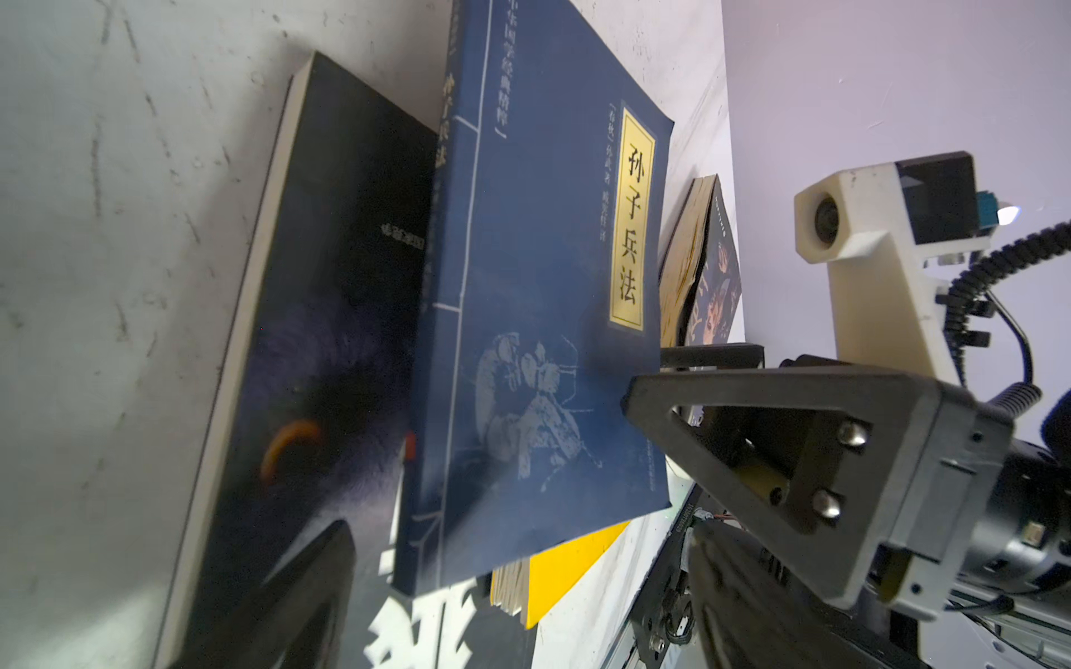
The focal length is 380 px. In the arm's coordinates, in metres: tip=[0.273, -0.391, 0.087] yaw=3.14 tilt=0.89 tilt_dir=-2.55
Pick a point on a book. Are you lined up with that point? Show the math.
Book: at (530, 465)
Going straight down, the gripper lands at: (483, 524)
Offset right in the image ≈ 0.021 m
Offset up in the image ≈ 0.010 m
Image right, in the arm's axes = (cos(yaw), sin(yaw)) = (cos(3.14), sin(3.14)) = (-1.000, 0.002)
Image up, in the arm's axes = (-sin(yaw), cos(yaw)) = (-0.002, -1.000)
Move = offset right × image right + offset up × image up = 0.021 × (-1.000, 0.002) + 0.010 × (-0.002, -1.000) = (-0.021, -0.010) m
Target = tip + move = (0.273, -0.391) + (-0.021, -0.010) = (0.252, -0.401) m
Length of the move = √((-0.021)² + (-0.010)²) = 0.023 m
Lined up (within 0.02 m)? 0.023 ≥ 0.02, so no
